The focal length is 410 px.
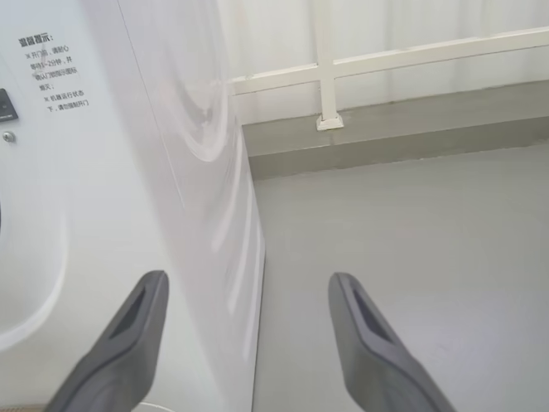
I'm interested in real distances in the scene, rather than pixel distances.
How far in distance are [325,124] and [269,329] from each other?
2.332ft

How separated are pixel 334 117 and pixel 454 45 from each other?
342 mm

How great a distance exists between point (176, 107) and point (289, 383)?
1.386 feet

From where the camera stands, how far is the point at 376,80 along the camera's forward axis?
1.292 metres

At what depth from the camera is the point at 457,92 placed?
1.297 m

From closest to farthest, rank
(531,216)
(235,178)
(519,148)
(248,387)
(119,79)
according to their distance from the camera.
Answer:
(119,79) → (248,387) → (235,178) → (531,216) → (519,148)

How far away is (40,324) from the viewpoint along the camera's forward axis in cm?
36.7

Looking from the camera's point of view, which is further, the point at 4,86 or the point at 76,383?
the point at 4,86

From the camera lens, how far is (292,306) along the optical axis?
0.719 m

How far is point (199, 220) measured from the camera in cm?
40.4

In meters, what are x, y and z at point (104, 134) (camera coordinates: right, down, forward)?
(-0.115, -0.048, 0.271)

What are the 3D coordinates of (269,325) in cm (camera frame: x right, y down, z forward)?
(-1.0, 20.6, 68.6)

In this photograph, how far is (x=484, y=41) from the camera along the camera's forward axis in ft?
3.688

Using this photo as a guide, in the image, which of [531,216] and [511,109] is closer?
[531,216]

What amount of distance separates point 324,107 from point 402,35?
0.267 metres

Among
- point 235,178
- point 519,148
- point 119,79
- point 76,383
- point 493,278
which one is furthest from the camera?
point 519,148

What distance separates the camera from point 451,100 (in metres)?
1.249

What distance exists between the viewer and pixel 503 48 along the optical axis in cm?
113.1

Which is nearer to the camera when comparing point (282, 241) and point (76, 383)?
point (76, 383)

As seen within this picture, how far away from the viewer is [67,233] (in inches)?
12.34

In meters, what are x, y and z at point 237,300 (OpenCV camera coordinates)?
(-0.051, 0.125, 0.528)

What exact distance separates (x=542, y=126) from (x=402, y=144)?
329 millimetres

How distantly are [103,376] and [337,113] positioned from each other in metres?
1.199
